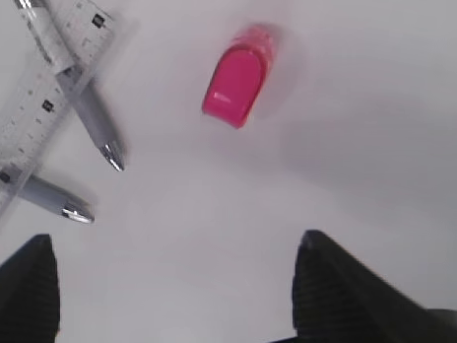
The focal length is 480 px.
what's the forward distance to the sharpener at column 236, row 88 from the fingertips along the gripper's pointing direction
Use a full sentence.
In the pointing direction, the distance still to close between the jaws and the sharpener at column 236, row 88 is 7.4 cm.
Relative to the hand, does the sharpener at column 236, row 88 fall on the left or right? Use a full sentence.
Relative to my fingers, the sharpener at column 236, row 88 is on my right.
